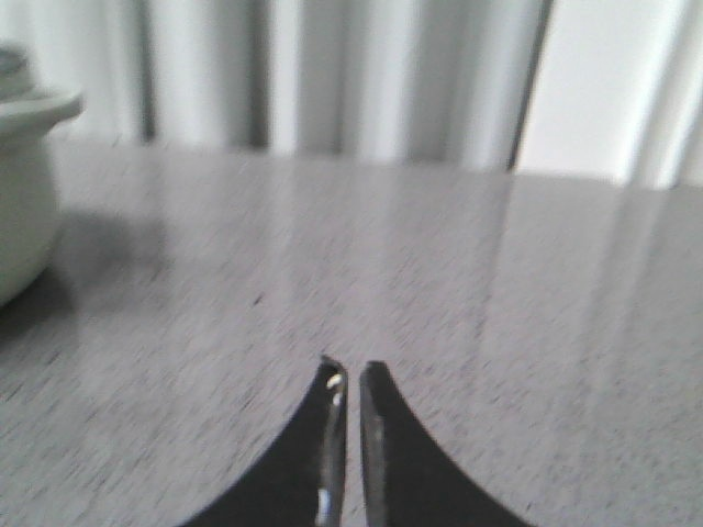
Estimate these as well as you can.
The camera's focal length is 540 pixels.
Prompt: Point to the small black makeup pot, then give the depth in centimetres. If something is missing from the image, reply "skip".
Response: skip

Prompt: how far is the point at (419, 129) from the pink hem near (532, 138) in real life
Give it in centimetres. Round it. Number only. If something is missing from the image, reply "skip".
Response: skip

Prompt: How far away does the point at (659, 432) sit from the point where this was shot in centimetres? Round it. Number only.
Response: 26

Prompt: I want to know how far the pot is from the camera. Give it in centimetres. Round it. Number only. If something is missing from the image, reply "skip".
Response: 29

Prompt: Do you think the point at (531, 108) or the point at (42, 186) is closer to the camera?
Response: point at (42, 186)

